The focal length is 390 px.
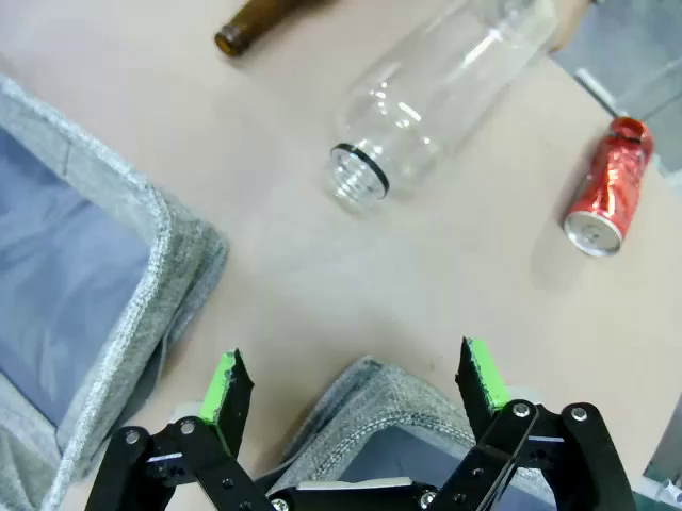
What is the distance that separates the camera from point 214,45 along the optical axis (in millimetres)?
260

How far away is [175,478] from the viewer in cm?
8.9

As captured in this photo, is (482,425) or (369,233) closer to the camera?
(482,425)

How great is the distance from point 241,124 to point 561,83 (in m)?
0.291

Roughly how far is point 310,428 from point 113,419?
126 mm

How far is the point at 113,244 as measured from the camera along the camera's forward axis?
9.10 inches

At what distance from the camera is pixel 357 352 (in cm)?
25.2

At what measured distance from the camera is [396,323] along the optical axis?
0.846ft

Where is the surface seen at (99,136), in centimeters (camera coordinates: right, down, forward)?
(-18.2, -9.5, 24.3)

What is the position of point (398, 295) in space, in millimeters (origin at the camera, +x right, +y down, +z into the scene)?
(38, 22, 260)

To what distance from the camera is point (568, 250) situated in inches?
11.12

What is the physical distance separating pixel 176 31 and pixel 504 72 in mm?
274

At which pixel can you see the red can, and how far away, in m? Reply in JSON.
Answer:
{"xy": [607, 188], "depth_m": 0.245}

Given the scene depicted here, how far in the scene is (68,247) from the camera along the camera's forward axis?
0.227 metres

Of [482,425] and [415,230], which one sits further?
[415,230]

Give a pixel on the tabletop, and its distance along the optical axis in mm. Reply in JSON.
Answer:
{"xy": [321, 267], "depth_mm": 255}

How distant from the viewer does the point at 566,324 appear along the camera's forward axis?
0.276 m

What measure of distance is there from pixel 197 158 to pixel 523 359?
11.02 inches

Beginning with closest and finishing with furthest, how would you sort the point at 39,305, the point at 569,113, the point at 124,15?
the point at 39,305, the point at 124,15, the point at 569,113
